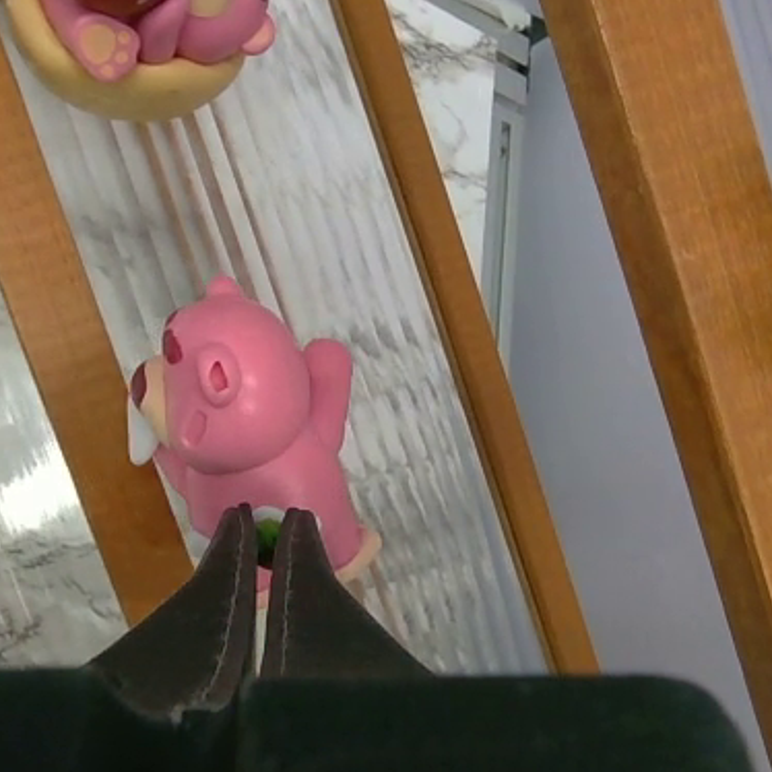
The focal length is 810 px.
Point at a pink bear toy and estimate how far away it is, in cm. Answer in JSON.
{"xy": [240, 407], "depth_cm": 14.5}
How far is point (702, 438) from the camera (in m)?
0.104
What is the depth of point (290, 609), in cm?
9.6
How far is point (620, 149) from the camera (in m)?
0.100
